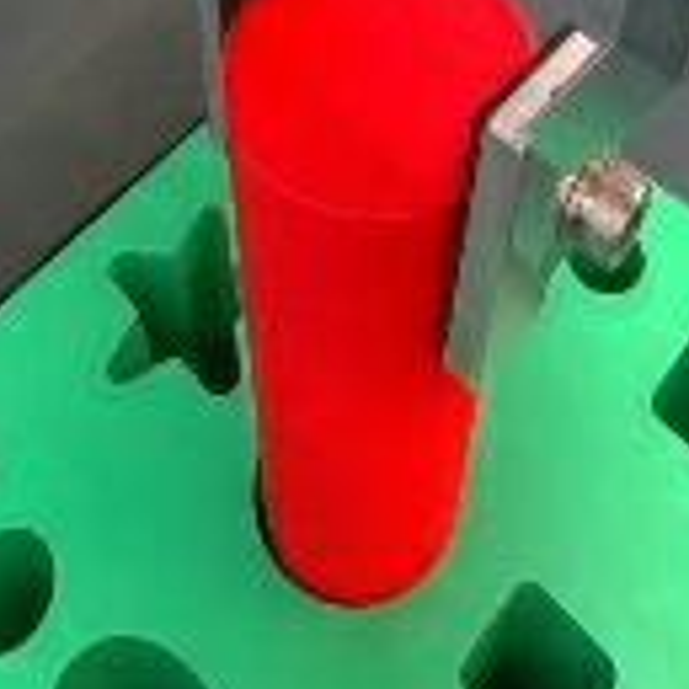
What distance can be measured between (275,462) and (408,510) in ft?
0.094

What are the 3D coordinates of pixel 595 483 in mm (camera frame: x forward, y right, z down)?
(208, 62, 26)

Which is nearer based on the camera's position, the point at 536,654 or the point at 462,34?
the point at 462,34

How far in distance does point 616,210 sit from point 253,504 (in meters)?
0.124

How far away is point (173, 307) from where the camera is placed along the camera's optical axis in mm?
265

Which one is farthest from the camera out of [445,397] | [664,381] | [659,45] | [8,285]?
[8,285]

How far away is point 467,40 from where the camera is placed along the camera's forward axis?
13.5 cm

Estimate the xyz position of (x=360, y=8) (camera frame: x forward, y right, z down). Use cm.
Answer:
(13.8, 0.3, -4.1)

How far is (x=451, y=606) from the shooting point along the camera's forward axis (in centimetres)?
19.4

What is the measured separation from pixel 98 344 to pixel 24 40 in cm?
12.0

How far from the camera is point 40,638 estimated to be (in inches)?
7.68

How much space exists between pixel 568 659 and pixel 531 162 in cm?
11.9

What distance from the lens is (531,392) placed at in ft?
0.727

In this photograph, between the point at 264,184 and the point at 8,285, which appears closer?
the point at 264,184

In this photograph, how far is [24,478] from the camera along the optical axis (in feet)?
0.711

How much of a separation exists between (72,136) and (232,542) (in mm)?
165

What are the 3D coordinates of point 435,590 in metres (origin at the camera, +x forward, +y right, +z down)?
(0.197, 0.021, 0.043)

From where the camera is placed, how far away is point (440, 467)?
0.169 meters

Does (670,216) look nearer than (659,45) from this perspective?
No

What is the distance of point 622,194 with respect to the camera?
0.111 m

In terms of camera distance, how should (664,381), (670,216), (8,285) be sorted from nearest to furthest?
(664,381), (670,216), (8,285)

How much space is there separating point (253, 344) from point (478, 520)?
0.075 metres

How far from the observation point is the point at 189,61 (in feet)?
1.121
